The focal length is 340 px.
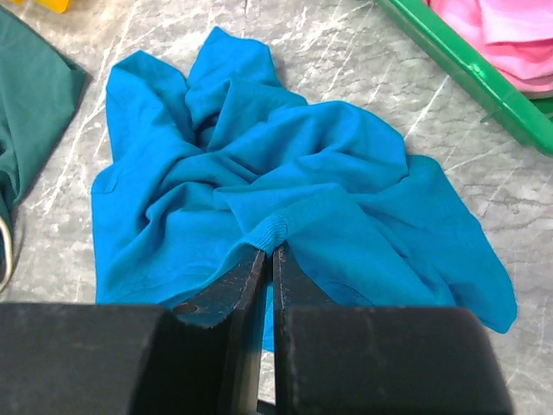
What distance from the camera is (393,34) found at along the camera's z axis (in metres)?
0.263

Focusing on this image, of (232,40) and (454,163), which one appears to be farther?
(232,40)

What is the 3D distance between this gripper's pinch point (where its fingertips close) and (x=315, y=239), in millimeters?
25

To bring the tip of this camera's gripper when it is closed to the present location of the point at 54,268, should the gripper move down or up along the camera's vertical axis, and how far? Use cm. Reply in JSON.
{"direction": "down", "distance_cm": 4.8}

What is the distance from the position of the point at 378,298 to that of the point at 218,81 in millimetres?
192

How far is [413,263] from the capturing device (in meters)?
0.219

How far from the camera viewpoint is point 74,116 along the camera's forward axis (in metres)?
0.350

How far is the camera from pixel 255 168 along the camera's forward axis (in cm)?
24.4

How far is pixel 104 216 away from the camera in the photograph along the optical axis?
0.269 m

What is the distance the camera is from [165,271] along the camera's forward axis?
9.43 inches

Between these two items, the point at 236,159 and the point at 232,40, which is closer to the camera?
the point at 236,159

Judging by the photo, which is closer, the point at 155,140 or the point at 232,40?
the point at 155,140

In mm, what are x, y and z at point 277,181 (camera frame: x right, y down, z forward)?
(-4, -16, 226)

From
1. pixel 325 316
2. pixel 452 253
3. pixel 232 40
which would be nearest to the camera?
pixel 325 316

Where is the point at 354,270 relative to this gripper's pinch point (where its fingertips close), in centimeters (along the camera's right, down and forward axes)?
(4.1, 1.4, 2.2)

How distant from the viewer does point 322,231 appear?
0.167m

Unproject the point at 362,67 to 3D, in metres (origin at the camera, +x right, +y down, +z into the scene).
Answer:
(0.063, -0.111, 0.270)

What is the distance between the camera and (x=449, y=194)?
0.781 ft

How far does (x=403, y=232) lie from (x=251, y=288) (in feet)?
0.529

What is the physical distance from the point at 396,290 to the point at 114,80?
0.271 m

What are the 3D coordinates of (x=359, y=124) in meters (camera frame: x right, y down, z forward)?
(0.051, -0.055, 0.230)

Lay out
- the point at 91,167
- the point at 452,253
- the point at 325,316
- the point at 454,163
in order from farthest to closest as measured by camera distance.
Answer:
the point at 91,167
the point at 454,163
the point at 452,253
the point at 325,316

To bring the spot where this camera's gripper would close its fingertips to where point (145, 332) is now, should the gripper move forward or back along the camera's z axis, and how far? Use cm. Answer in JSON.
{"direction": "back", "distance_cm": 11.1}

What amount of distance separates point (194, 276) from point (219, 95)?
5.25 inches

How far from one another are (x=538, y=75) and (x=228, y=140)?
0.208 metres

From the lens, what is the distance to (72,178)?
351 millimetres

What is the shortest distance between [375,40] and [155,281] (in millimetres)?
249
